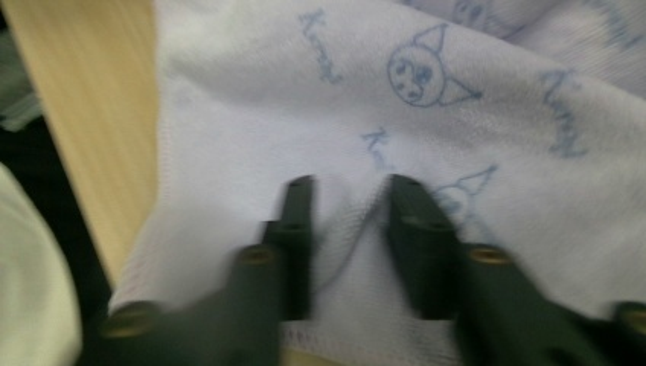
Input: Point to the towel. If something is missing from the image, reply 'unknown'.
Output: (305, 98)
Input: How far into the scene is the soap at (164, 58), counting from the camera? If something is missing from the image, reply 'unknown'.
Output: unknown
